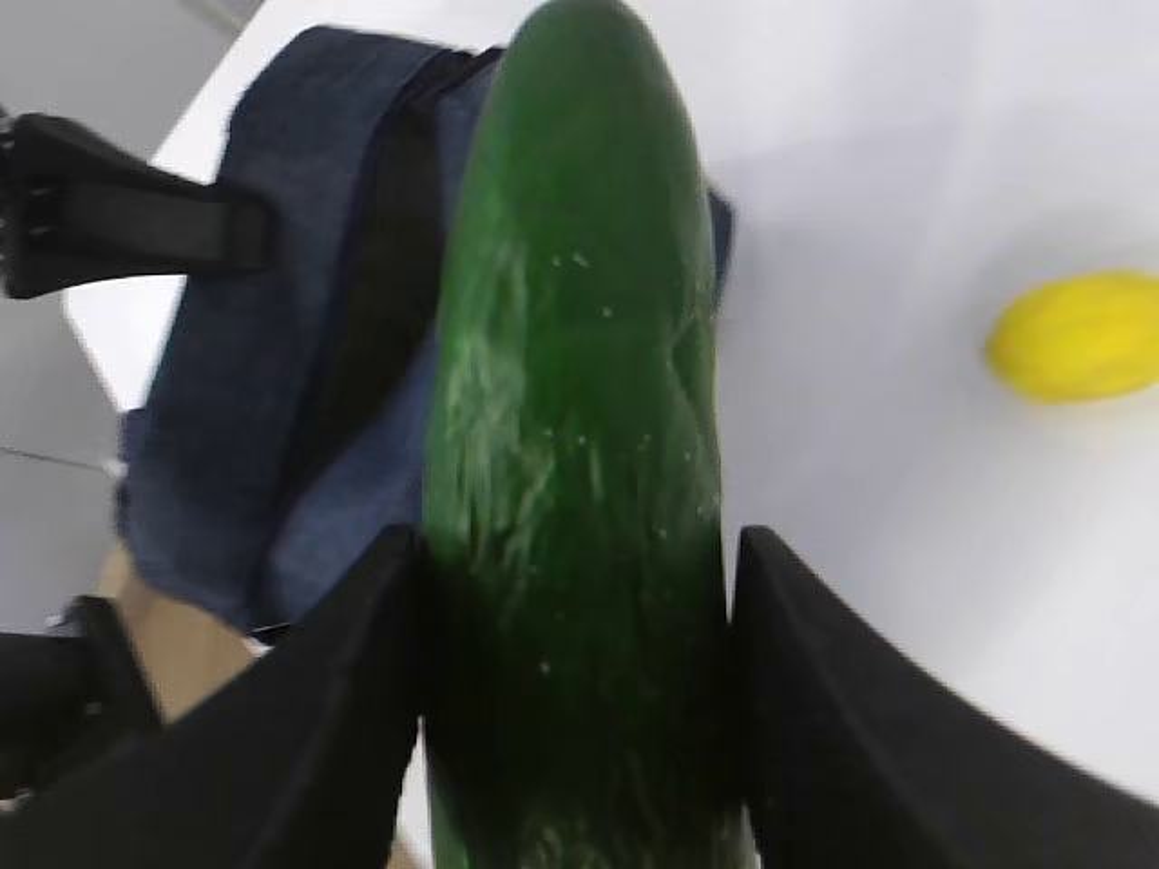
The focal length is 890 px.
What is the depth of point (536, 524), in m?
0.098
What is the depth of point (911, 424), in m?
0.375
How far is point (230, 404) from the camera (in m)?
0.291
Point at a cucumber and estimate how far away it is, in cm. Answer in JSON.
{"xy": [576, 723], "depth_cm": 9.6}
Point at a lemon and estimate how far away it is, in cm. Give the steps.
Pixel: (1076, 339)
Edges: (1072, 277), (1072, 401)
Size in pixels = 401 − 277 = 124 px
True size ≈ 4.4 cm
Distance from the camera = focal length × true size / size in pixels = 890 × 4.4 / 124 = 31.6 cm
